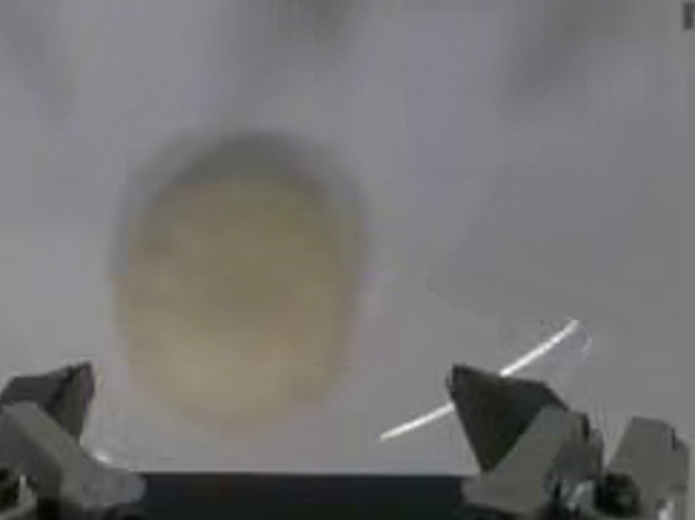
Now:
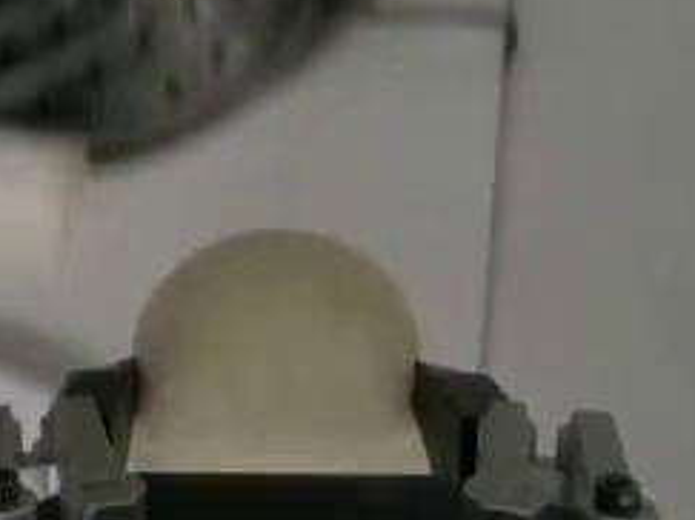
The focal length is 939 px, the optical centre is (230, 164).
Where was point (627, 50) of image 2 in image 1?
out of view
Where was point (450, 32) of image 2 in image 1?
out of view
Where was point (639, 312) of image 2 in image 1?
out of view
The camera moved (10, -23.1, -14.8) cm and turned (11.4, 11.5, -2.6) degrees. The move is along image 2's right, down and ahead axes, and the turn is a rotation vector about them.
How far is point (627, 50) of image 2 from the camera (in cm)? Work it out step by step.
Match in image 1: out of view, so can't triangulate
Depth by eye: about 57.5 cm
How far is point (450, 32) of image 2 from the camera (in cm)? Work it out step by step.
Match in image 1: out of view, so can't triangulate
Depth by eye: about 61.3 cm
